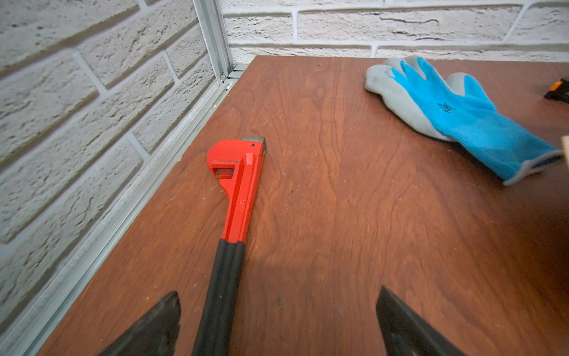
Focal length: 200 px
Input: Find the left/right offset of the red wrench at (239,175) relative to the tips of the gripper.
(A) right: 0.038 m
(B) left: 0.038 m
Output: B
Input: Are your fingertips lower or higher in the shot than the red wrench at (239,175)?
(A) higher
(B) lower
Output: B
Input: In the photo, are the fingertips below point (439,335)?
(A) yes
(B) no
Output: B
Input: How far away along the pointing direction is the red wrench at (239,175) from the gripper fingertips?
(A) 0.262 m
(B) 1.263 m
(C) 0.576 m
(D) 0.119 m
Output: D
